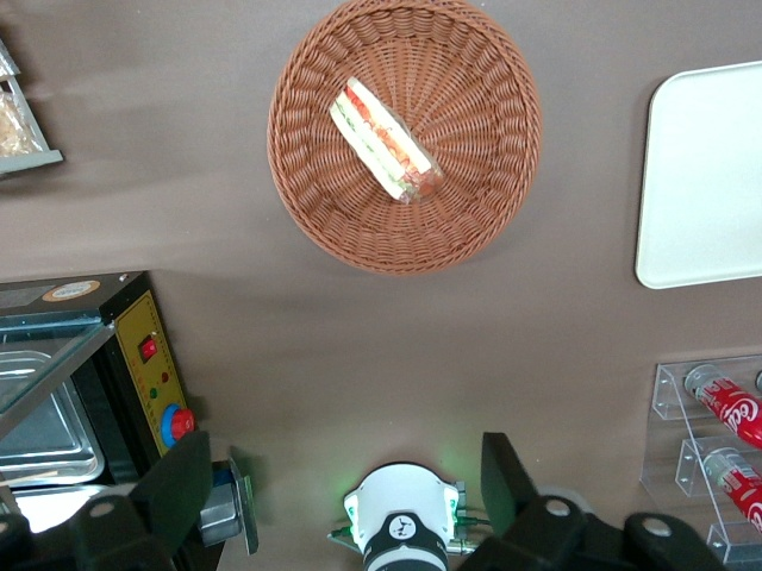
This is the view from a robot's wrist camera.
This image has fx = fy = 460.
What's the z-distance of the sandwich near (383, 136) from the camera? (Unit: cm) Depth: 45.7 cm.
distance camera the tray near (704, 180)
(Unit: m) 0.564 m from the camera.
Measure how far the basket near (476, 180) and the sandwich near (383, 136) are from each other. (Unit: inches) My estimate is 5.7 in.
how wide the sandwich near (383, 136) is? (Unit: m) Around 0.055 m across.
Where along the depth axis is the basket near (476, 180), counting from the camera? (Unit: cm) About 54.7 cm from the camera.
